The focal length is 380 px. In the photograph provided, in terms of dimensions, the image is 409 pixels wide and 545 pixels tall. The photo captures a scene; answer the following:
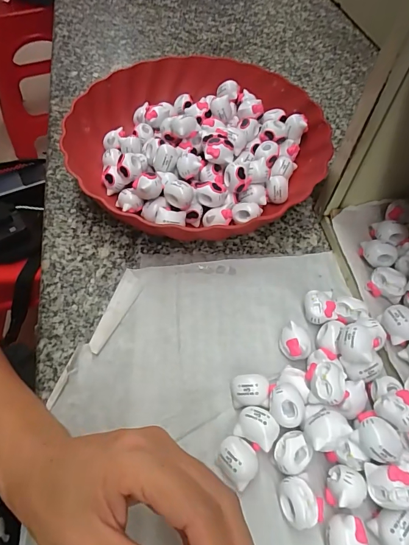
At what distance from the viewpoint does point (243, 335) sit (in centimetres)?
28.5

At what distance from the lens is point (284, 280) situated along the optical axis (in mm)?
311

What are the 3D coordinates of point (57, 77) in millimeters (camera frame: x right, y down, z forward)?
(-190, -252, 470)

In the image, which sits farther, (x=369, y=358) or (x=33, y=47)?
(x=33, y=47)

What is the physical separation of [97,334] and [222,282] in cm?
10.5

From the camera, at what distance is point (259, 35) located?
0.54 metres

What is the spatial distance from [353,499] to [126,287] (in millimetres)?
200

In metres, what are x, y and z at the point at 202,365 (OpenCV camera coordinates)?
(-0.002, 0.066, 0.270)

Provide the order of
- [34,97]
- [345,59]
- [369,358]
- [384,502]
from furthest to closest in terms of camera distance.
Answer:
1. [34,97]
2. [345,59]
3. [369,358]
4. [384,502]

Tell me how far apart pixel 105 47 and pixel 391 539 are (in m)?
0.60

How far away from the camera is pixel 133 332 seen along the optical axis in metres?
0.28

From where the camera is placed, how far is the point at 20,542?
0.705 feet

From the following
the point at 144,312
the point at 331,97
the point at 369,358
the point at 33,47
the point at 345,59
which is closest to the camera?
the point at 369,358

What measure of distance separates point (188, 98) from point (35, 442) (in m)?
0.36

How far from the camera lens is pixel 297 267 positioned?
1.037ft

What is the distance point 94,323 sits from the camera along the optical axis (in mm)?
288

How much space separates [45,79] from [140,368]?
1.85m

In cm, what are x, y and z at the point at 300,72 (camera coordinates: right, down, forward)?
(12.5, -26.3, 48.9)

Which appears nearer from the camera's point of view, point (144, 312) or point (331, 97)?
point (144, 312)

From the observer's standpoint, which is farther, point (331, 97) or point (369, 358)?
point (331, 97)

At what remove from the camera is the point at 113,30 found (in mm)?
545

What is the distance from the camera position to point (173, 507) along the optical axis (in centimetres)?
14.4

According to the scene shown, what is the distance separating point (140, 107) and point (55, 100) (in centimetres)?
12.3
